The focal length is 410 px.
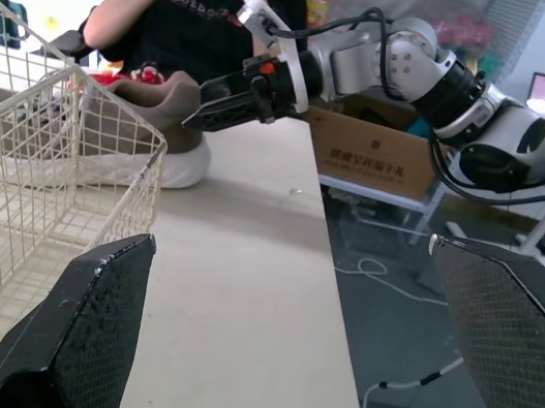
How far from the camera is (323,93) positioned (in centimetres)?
41.4

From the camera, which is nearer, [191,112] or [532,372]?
[532,372]

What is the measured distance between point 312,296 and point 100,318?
0.308m

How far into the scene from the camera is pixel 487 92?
1.316ft

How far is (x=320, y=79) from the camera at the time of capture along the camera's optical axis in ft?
1.310

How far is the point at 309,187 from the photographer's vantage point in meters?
0.536

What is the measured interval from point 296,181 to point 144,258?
17.86 inches

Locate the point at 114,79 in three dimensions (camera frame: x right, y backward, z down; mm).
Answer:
(-205, -521, -162)

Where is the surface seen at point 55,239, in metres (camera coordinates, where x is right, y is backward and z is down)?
(-0.177, -0.323, 0.029)

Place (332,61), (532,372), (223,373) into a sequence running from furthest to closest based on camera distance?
(332,61)
(223,373)
(532,372)

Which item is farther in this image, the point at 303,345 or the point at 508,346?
the point at 303,345

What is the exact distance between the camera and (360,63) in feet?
1.285

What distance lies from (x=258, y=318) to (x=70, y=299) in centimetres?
27.0

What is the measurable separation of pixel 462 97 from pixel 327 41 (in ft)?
0.459

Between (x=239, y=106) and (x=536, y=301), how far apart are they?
348 mm

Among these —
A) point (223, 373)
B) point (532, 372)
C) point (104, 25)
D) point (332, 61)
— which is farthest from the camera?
point (104, 25)

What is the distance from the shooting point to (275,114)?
1.333ft

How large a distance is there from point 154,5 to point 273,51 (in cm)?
69.2

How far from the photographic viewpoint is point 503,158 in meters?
0.391

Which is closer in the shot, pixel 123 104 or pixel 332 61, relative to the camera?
pixel 123 104

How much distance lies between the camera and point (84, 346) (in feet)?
0.205

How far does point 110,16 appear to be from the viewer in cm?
94.0

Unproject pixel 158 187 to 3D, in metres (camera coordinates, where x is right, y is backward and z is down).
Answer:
(-0.088, -0.313, -0.013)
